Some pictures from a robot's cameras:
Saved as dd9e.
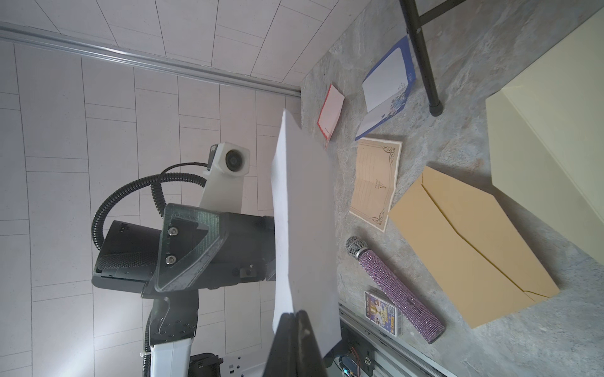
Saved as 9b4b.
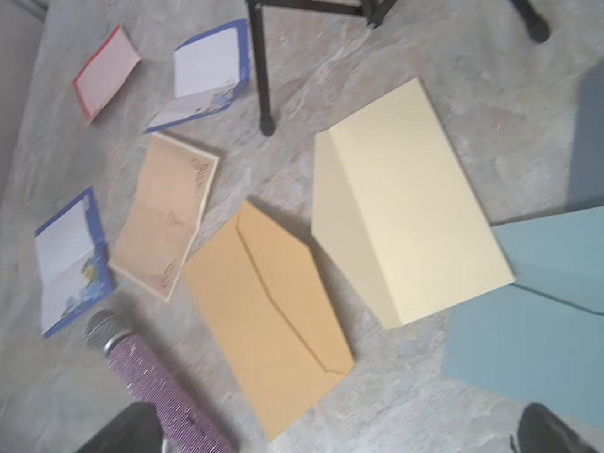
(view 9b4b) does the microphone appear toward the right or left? left
